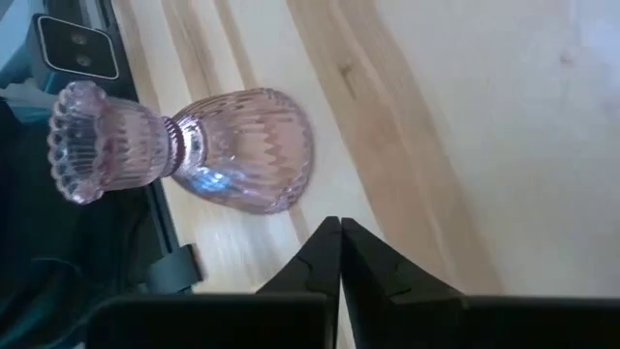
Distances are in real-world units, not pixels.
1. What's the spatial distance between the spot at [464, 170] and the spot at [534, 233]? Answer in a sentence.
In the real scene, the spot at [464, 170] and the spot at [534, 233] are separated by 32 millimetres, point to point.
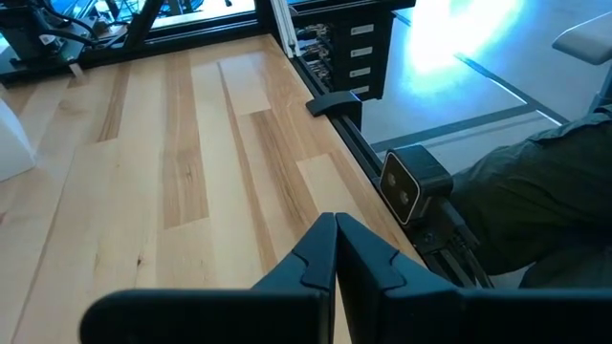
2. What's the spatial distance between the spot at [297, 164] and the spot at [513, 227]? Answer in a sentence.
In the real scene, the spot at [297, 164] and the spot at [513, 227] are separated by 447 millimetres, point to point.
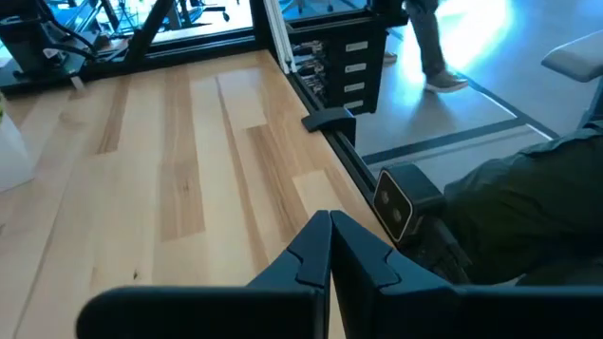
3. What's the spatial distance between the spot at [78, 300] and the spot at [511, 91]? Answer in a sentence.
In the real scene, the spot at [78, 300] and the spot at [511, 91] are separated by 2467 millimetres, point to point.
